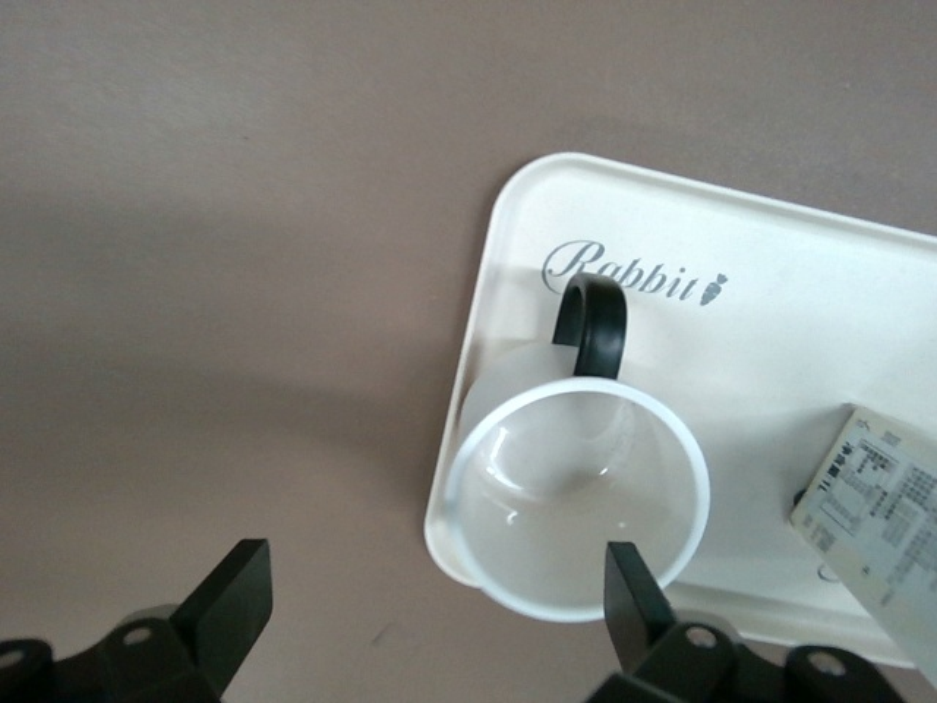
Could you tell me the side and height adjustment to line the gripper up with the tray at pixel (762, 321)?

0.151 metres to the right, 0.070 metres up

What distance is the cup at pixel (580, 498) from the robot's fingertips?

0.142 metres

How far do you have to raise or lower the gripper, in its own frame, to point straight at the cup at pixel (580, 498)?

0.021 metres down

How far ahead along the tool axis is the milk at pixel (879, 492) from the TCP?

0.086 metres

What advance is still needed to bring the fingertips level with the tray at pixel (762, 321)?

0.117 metres

